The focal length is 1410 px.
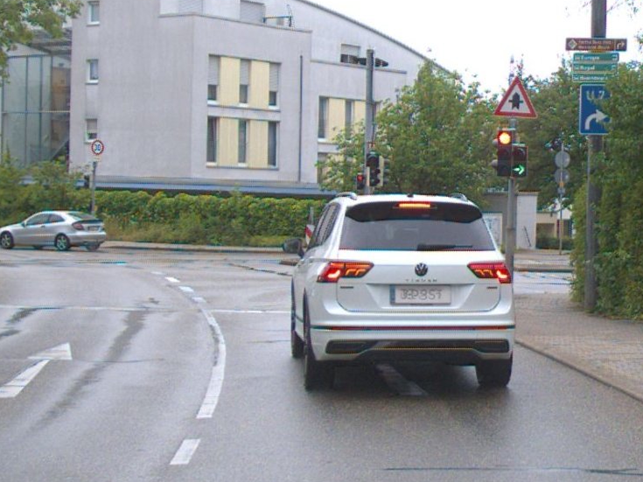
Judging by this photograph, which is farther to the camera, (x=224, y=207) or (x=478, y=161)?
(x=224, y=207)

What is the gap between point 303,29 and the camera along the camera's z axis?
75.6 metres

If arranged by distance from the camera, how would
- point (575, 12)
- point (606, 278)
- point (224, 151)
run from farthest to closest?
point (224, 151) > point (575, 12) > point (606, 278)

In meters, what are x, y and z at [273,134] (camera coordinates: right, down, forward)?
(-2.35, -5.09, 71.59)

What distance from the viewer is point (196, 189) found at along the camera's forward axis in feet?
215

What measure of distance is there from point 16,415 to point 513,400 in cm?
394

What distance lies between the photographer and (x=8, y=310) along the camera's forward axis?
21.4 metres

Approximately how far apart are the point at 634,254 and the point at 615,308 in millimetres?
1181

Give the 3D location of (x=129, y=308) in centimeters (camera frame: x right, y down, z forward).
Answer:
(-293, 99, 2254)

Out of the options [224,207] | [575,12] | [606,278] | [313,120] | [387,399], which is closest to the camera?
[387,399]

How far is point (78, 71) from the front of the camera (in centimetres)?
7261

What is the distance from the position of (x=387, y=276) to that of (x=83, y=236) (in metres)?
42.0

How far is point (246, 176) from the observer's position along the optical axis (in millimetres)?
69677

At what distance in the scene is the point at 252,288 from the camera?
28.8m

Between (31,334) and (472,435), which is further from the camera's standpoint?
(31,334)

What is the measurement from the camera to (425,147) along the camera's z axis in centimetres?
5220

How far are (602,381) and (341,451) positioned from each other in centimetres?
442

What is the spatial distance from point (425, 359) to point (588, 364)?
3.14 metres

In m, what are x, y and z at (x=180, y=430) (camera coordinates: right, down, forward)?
(-0.99, 1.28, 10.31)

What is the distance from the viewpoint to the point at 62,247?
5288 centimetres

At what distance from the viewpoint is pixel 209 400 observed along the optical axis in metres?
12.0

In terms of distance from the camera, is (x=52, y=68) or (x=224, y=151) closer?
(x=224, y=151)

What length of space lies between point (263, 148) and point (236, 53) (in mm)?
4684
